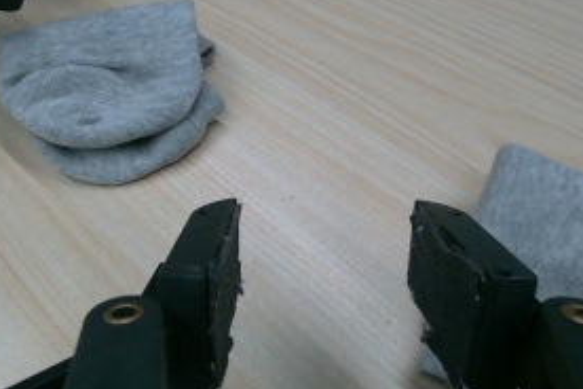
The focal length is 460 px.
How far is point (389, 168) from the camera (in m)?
0.18
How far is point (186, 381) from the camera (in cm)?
7.6
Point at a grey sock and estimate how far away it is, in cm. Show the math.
Position in the image: (121, 163)
Endpoints: (56, 168), (216, 116)
Apparent size = √((216 − 56)² + (168 − 116)²) = 168 px
Physical size ≈ 6.3 cm
Depth = focal length × physical size ÷ apparent size = 460 × 6.3 ÷ 168 = 17.2 cm
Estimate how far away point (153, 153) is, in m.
0.17
